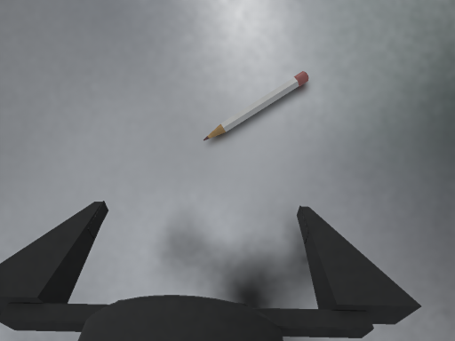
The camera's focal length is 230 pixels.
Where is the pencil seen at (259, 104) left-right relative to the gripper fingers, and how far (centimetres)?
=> 3.6 cm to the right, approximately.
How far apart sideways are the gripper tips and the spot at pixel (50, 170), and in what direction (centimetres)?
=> Close to 14.5 cm to the left.
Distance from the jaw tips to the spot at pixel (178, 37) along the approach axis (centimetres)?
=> Approximately 16.9 cm.
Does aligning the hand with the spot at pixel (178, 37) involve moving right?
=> No.
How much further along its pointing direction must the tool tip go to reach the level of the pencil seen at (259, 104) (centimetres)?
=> The pencil seen at (259, 104): 8.2 cm.
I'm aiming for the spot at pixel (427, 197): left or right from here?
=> Confirmed: right.
